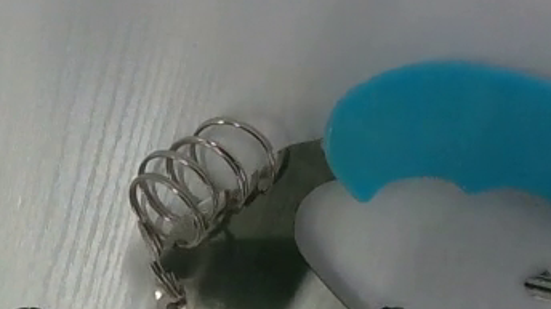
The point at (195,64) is 0 millimetres above the table.
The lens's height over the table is 158 millimetres.
